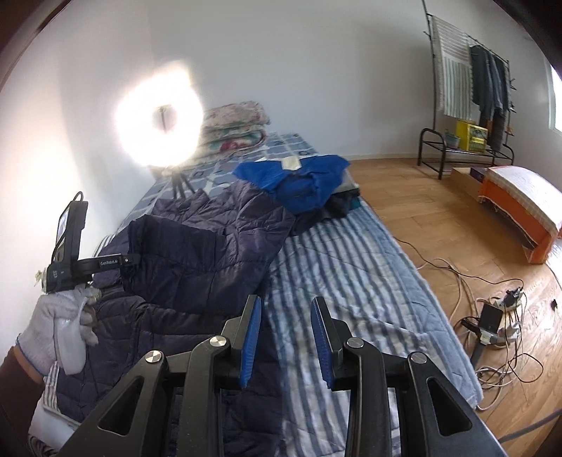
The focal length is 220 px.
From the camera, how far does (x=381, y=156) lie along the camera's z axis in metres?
1.784

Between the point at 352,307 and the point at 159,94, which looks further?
the point at 159,94

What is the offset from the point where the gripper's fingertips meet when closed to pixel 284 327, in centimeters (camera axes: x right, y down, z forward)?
(0.3, 10.4, 20.8)

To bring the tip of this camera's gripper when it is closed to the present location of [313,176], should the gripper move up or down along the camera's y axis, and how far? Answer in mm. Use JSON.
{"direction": "up", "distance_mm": 205}

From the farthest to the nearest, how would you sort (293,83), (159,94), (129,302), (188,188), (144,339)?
(293,83), (188,188), (159,94), (129,302), (144,339)

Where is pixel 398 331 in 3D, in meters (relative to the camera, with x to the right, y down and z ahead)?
(0.187, 0.142, 0.288)

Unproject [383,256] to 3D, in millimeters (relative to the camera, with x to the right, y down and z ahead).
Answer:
(218, 29, 426)

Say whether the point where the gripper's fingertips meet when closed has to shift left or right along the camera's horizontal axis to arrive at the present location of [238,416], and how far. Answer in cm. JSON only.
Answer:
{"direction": "left", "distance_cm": 5.9}

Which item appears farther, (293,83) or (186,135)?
(293,83)

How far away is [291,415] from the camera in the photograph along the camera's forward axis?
222 millimetres

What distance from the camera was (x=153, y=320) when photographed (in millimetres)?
336

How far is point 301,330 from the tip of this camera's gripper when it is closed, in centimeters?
22.7

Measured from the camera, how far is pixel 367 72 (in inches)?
50.36

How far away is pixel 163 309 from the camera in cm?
35.5

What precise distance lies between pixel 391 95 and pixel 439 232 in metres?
1.348

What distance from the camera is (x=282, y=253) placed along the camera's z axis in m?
0.474

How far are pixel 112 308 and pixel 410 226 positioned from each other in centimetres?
123.9

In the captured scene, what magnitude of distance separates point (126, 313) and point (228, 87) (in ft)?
5.440

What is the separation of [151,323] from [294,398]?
0.282 meters

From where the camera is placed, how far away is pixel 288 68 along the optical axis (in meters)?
1.271

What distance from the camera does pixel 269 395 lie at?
238 mm

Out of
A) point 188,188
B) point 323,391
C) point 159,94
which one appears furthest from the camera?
point 188,188

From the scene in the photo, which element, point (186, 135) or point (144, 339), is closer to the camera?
point (144, 339)

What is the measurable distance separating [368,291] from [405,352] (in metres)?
0.136

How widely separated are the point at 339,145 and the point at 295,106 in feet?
1.692

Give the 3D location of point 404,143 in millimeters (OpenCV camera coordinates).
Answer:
(1188, -957, 1688)

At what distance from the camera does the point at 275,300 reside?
14.90 inches
